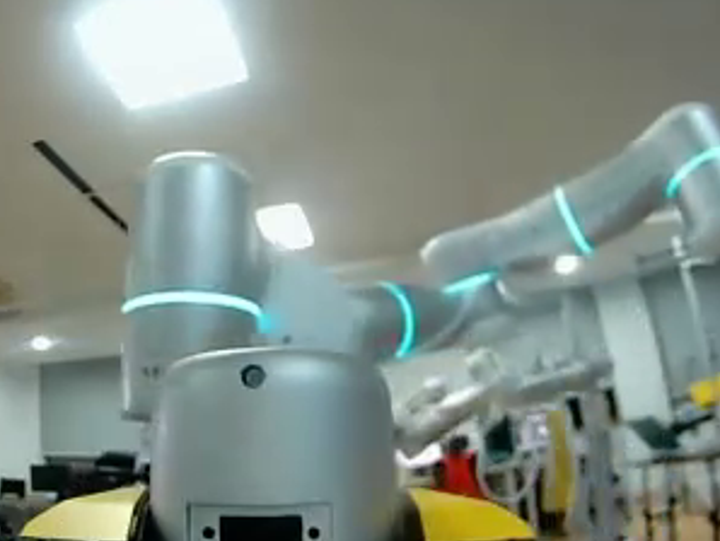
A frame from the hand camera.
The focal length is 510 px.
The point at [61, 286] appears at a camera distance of 3.73 m.
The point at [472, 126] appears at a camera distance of 2.82 m.
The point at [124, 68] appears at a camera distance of 1.84 m.
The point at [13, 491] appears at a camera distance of 4.33 m.
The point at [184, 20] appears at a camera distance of 1.71 m.
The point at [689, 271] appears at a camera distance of 4.15 m.
